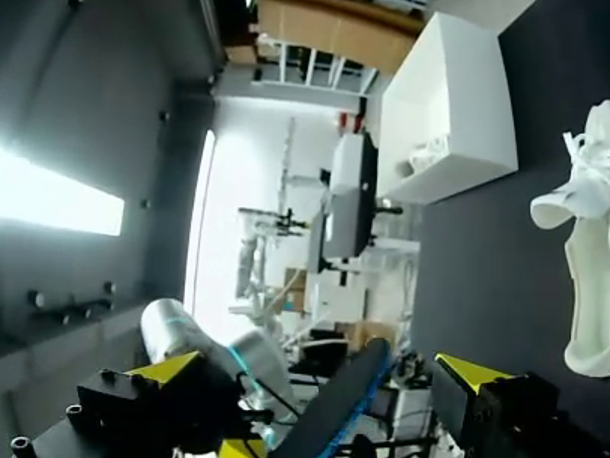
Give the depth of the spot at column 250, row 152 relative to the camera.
5.179 metres

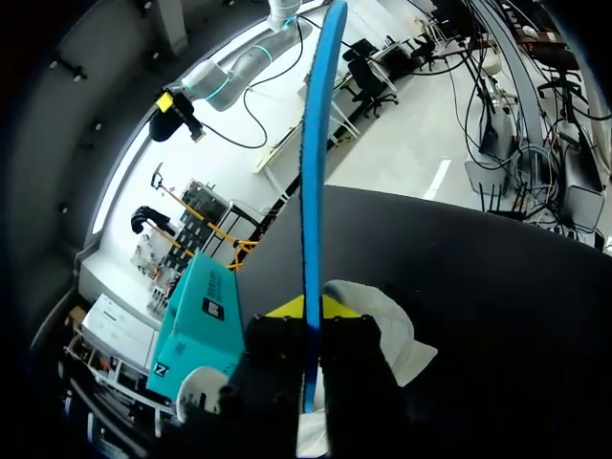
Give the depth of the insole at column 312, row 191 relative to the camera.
0.073 metres

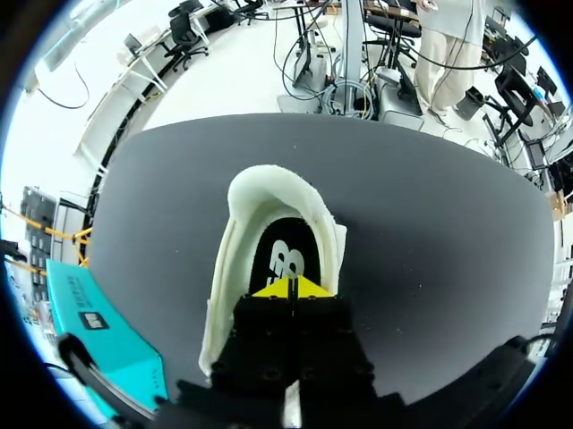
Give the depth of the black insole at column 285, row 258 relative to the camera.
0.128 metres

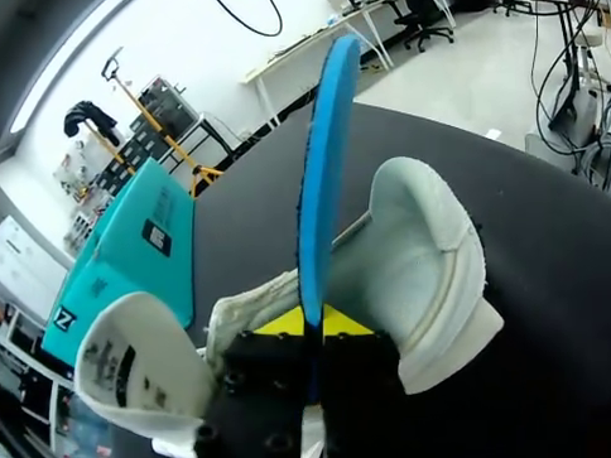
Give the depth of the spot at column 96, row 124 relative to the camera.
1.701 metres

